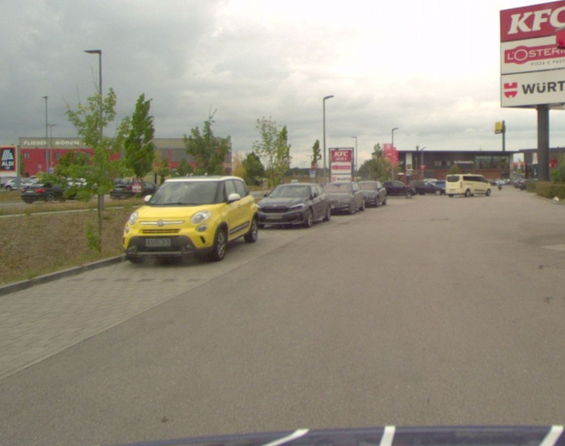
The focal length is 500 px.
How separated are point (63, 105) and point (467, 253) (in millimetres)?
13038

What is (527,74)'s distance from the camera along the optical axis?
151ft

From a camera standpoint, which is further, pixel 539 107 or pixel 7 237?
pixel 539 107

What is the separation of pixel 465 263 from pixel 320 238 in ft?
17.8

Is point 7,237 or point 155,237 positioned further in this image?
point 7,237

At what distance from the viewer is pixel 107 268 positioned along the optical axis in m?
10.3

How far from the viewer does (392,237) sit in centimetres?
1321

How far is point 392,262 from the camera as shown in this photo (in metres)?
9.36

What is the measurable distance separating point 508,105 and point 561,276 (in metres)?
47.1

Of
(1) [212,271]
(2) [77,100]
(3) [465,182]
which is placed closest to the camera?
(1) [212,271]

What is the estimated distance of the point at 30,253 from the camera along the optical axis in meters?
18.2

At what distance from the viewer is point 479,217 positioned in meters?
18.8

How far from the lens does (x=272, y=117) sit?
29.5 meters

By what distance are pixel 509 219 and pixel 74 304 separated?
49.6 feet

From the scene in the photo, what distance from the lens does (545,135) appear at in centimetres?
4679

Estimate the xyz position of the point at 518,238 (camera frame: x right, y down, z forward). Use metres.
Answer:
(6.05, 0.44, 11.67)

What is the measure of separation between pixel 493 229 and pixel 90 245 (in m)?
12.5

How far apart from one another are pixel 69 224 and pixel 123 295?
1410cm

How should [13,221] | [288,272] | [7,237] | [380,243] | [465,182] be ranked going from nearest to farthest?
[288,272]
[380,243]
[7,237]
[13,221]
[465,182]

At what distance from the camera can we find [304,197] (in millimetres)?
16959

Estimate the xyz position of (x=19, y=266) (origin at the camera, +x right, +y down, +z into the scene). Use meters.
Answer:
(-7.46, 1.18, 17.16)

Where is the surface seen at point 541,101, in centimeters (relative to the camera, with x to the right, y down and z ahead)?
(2674, -1229, 4551)

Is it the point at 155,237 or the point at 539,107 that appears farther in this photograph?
the point at 539,107
